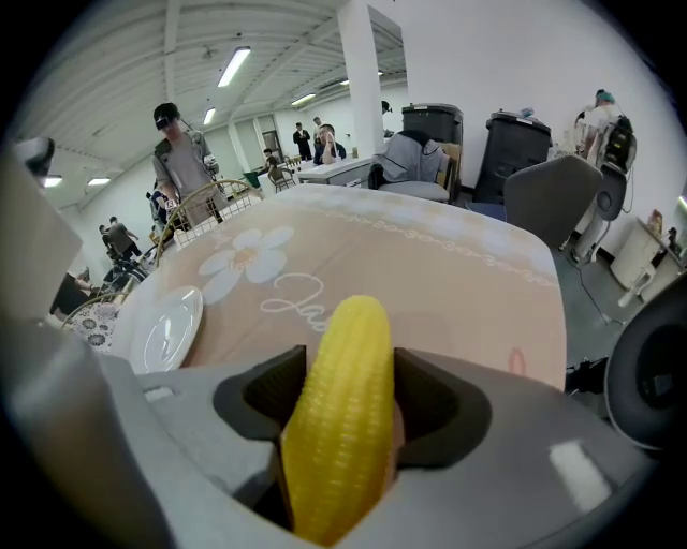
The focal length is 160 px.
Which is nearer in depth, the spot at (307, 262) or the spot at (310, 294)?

The spot at (310, 294)

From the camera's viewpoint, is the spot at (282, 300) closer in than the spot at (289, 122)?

Yes

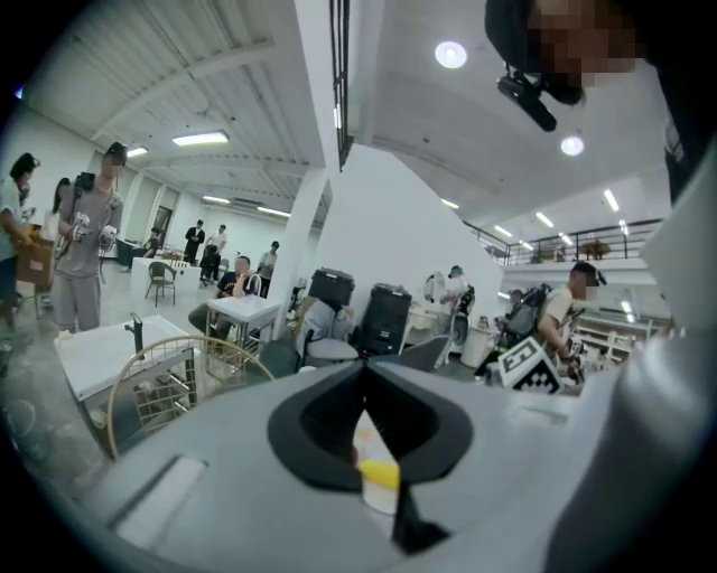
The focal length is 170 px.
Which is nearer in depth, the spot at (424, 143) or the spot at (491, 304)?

The spot at (491, 304)

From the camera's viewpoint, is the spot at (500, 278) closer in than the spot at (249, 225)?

Yes

